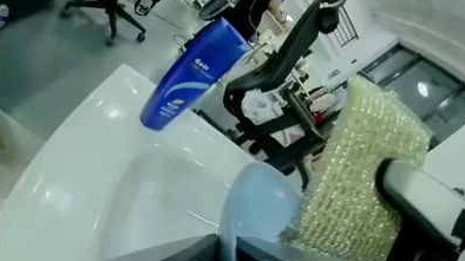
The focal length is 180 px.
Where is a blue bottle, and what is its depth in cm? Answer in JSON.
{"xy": [188, 77], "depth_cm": 19.7}
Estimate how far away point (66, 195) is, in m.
0.137
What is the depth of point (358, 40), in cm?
410.4
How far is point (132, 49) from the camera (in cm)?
110.9
